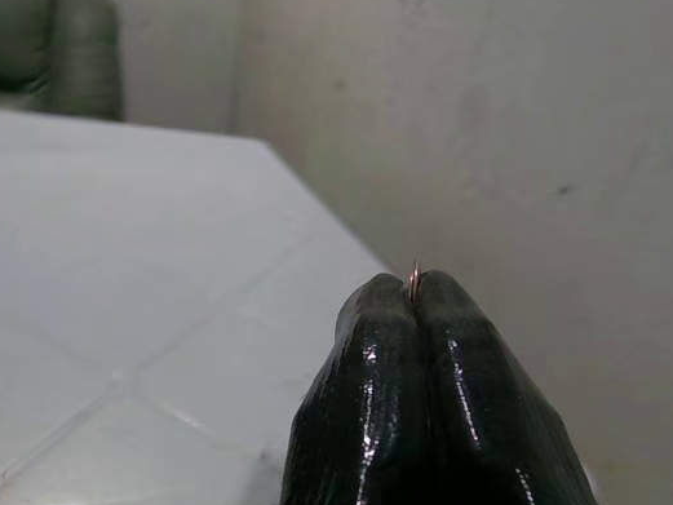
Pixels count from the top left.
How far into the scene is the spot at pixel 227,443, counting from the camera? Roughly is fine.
25 centimetres.
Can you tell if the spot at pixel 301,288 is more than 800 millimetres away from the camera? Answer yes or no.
No.
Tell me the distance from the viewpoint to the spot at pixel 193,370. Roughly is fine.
30 centimetres.
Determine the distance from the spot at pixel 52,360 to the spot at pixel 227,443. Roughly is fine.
11 centimetres.
